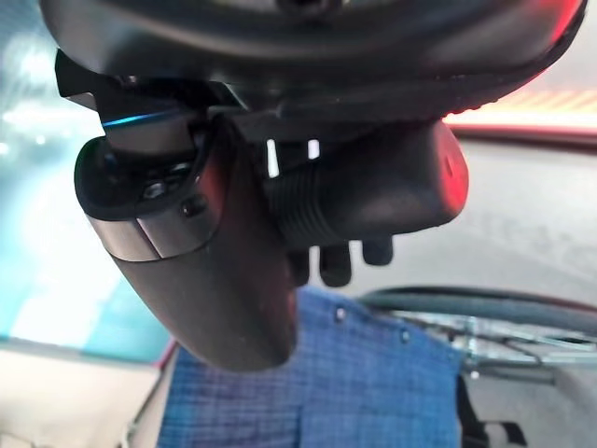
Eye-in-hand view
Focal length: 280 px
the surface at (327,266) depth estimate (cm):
13.0
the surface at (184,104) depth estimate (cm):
5.7
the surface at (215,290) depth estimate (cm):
6.9
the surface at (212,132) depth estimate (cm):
6.2
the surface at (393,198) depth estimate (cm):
7.6
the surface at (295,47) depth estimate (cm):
4.5
